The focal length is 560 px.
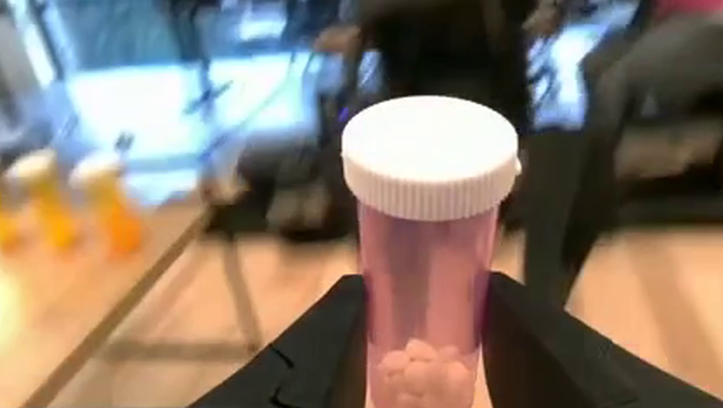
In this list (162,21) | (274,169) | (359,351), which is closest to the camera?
(359,351)

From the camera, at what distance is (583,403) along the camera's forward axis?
0.062m

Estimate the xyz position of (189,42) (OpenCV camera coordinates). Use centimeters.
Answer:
(-134.4, -126.1, 439.8)

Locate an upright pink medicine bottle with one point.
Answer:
[427,261]

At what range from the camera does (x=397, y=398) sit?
4.18 inches

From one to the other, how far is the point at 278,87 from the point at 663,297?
3816 mm

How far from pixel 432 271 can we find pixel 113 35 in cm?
505.0

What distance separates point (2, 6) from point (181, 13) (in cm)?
122.4

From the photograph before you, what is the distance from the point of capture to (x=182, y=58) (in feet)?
14.684

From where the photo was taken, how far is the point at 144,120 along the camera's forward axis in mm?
4050

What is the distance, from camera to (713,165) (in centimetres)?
19.8

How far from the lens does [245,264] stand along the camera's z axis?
0.637 metres

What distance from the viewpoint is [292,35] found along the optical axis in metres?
4.204

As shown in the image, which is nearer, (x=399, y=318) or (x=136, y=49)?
(x=399, y=318)

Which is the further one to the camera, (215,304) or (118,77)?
(118,77)

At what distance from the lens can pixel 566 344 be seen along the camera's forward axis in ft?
0.242

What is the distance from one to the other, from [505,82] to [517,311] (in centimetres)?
14.3

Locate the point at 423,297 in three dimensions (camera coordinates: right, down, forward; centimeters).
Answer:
(1.0, 1.6, 9.4)
